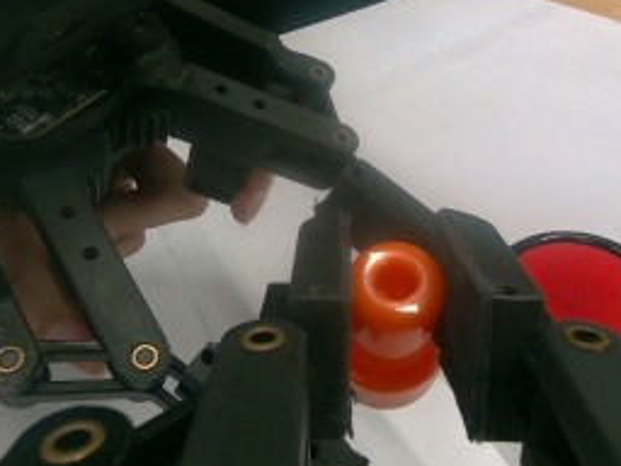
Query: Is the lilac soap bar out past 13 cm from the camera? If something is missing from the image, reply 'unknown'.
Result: unknown
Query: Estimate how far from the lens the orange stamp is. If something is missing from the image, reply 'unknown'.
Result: The orange stamp has a depth from the camera of 8.7 cm.
